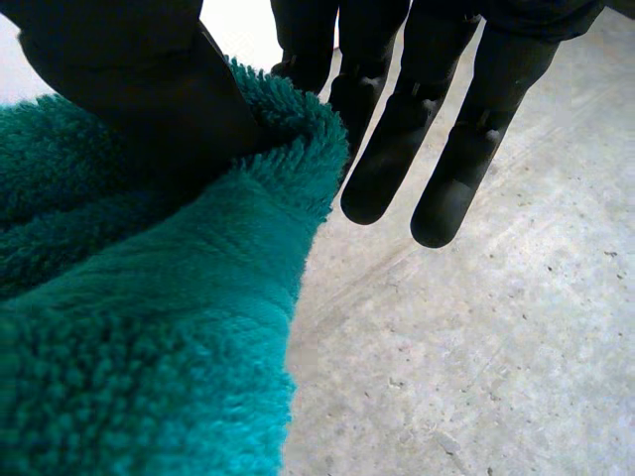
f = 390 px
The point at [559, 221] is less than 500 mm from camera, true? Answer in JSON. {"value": false}
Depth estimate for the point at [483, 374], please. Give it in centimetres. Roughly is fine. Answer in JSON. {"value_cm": 68}
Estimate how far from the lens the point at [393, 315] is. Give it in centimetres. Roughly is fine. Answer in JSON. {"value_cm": 73}
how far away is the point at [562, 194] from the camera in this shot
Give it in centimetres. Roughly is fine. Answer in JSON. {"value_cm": 85}
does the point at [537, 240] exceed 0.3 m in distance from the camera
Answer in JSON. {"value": true}
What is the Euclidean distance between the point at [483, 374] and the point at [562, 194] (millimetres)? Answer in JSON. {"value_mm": 445}
